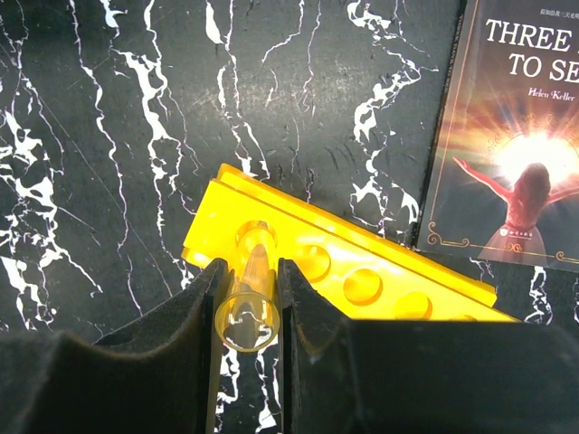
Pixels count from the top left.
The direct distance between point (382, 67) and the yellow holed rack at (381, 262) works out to 0.149 m.
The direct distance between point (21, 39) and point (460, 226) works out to 0.342 m.
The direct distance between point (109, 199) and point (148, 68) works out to 0.100 m.
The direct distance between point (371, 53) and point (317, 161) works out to 0.084 m.
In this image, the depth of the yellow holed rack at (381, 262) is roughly 0.213 m.
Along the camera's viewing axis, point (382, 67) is 0.282 m out.
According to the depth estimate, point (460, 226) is 0.300 m from the camera.
